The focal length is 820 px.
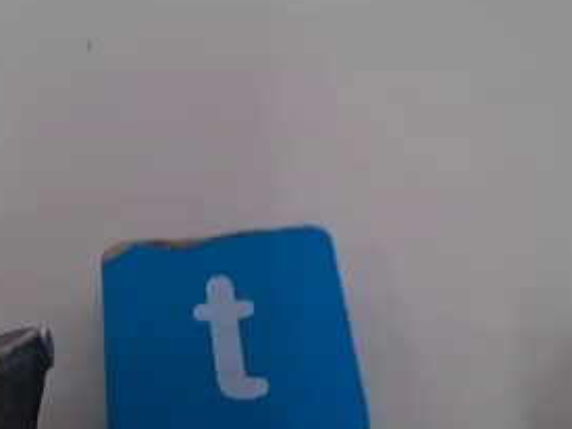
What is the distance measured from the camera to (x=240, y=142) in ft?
0.426

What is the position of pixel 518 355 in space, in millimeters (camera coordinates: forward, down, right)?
(113, 19, 31)

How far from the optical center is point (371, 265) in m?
0.118

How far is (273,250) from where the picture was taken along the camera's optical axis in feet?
0.353

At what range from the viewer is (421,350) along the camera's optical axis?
0.365ft

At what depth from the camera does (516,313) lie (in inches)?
4.59

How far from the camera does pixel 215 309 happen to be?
0.332ft

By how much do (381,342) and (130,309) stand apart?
0.113 feet

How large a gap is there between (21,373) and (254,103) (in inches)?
2.52

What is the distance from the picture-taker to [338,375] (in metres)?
0.098

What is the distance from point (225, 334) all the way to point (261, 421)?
0.040ft

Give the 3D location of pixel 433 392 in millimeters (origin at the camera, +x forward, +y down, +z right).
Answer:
(108, 23, 19)

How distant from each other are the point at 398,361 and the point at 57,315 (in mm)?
46

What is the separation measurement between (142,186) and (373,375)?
4.4 centimetres

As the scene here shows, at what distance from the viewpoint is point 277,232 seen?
10.9cm

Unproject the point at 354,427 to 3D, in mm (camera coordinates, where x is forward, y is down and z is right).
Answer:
(95, 25, 8)

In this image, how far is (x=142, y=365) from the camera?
95mm
